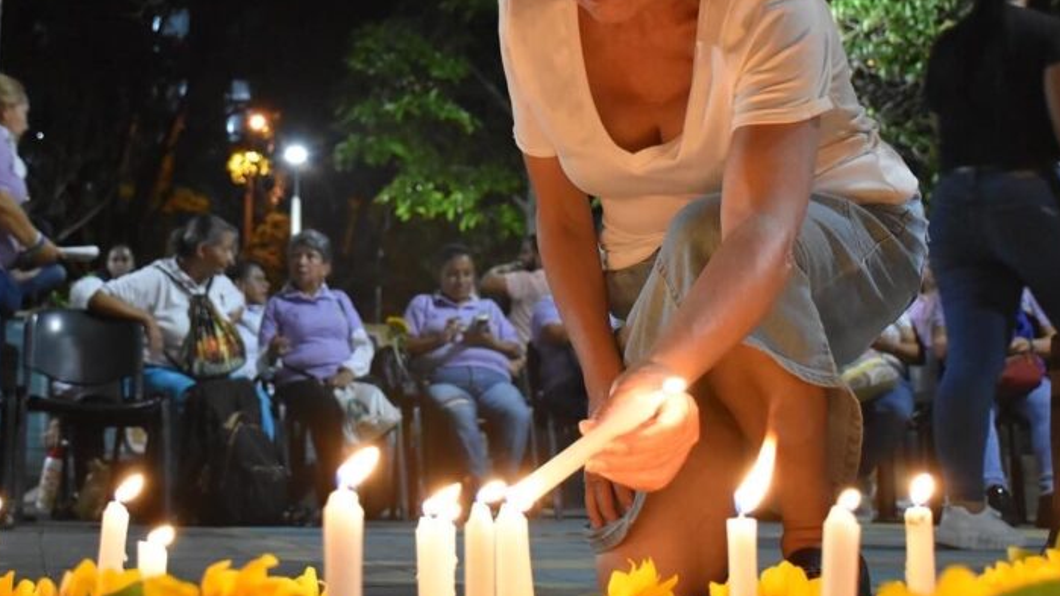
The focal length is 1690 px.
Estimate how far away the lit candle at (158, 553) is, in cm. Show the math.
Endpoints: (162, 524), (148, 577)
Actual span: about 5.9 cm
Span in the image = sqrt((162 - 148)^2 + (577 - 524)^2) = 55 px
Distance from the camera = focal length * actual span / span in the image = 1690 * 5.9 / 55 = 181.3 cm
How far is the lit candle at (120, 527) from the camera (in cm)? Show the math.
Endpoints: (131, 472), (106, 570)
Actual span: about 12.3 cm
Span in the image = sqrt((131 - 106)^2 + (570 - 472)^2) = 101 px
Distance from the camera = focal length * actual span / span in the image = 1690 * 12.3 / 101 = 205.8 cm
